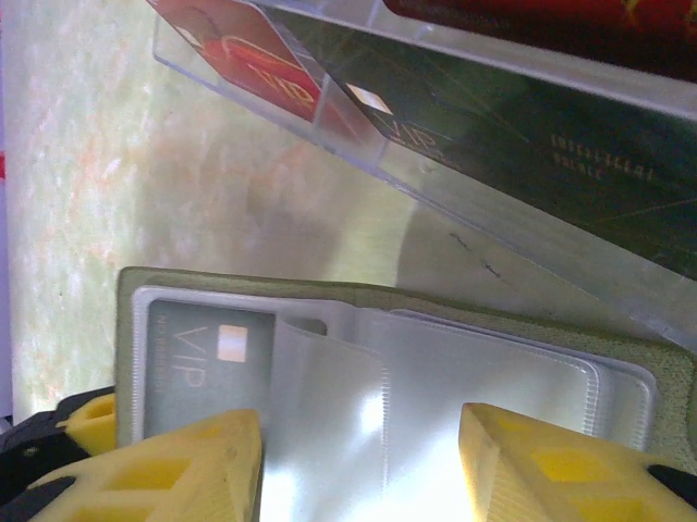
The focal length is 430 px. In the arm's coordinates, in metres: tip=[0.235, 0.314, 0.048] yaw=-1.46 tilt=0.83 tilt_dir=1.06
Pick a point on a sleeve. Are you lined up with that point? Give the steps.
Sleeve: at (192, 359)
Going straight down, the gripper lands at: (387, 414)
Error right in the picture ≈ -0.055 m
Error up in the picture ≈ 0.009 m
Picture right, in the arm's axes = (cos(yaw), sin(yaw)) = (cos(-1.46), sin(-1.46)) = (0.111, -0.994)
Picture up, in the arm's axes = (-sin(yaw), cos(yaw)) = (0.994, 0.111)
Move = error right · picture right + error up · picture up = -0.055 · (0.111, -0.994) + 0.009 · (0.994, 0.111) = (0.003, 0.056) m
New position = tip + move = (0.235, 0.314) + (0.003, 0.056) = (0.238, 0.370) m
Distance to move = √(0.003² + 0.056²) = 0.056 m
Lined up (within 0.02 m)? 0.056 ≥ 0.02, so no
